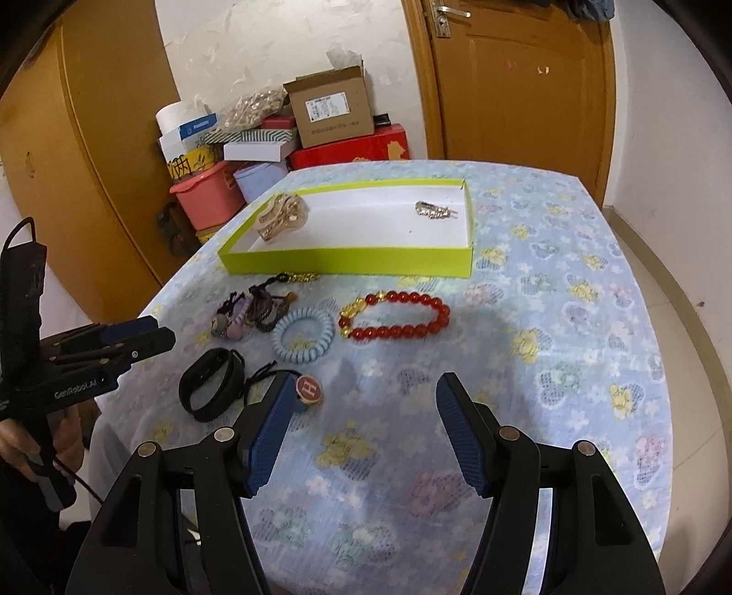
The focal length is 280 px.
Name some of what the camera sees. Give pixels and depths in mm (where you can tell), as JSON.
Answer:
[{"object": "red bead bracelet", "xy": [395, 316]}, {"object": "black hair tie", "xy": [308, 390]}, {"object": "flowered tablecloth", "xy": [572, 283], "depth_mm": 204}, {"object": "green tray", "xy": [347, 263], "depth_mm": 256}, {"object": "blue coil tie", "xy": [302, 341]}]

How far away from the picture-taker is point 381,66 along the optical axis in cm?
71.8

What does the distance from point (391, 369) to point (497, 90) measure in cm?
107.4

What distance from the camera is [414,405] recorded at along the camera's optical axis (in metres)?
0.17

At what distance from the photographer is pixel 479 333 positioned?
19.4cm

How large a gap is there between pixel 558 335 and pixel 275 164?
0.89 metres

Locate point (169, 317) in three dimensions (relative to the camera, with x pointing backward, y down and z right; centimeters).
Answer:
(-28.5, 1.3, -23.9)

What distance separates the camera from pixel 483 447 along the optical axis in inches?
2.68

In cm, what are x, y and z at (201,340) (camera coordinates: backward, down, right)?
(-24.5, 3.3, -16.2)

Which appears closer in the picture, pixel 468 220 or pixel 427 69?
pixel 468 220

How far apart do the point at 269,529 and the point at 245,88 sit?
1.23 metres

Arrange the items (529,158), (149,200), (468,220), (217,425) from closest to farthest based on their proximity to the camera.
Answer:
(217,425)
(468,220)
(149,200)
(529,158)

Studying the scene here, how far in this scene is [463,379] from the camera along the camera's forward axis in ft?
0.57

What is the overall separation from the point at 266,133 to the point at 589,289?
35.53 inches

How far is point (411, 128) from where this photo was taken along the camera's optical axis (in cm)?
89.1

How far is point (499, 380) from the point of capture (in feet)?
0.54

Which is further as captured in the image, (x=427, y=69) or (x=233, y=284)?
(x=427, y=69)

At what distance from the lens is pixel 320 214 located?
1.213ft
